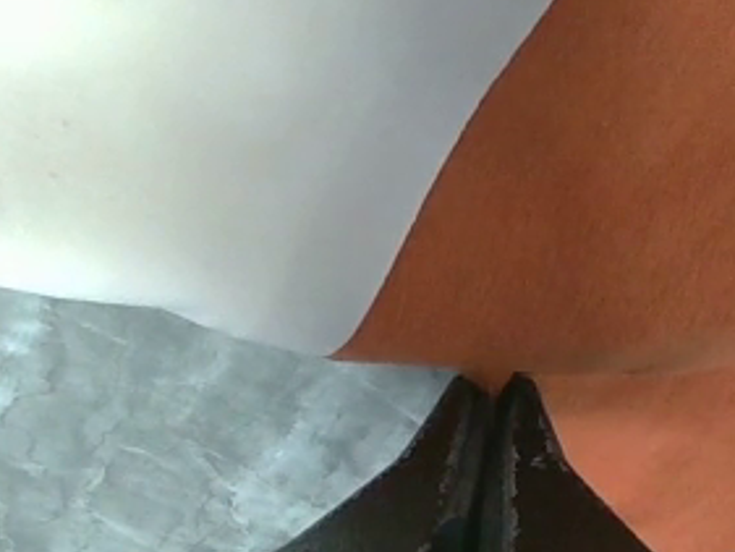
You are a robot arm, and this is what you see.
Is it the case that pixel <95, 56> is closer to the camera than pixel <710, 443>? yep
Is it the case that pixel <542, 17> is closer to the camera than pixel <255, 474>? yep
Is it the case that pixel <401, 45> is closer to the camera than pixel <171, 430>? yep
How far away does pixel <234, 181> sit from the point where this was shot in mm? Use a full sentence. From the viewpoint of this photo, pixel <234, 181> is 120 millimeters away.
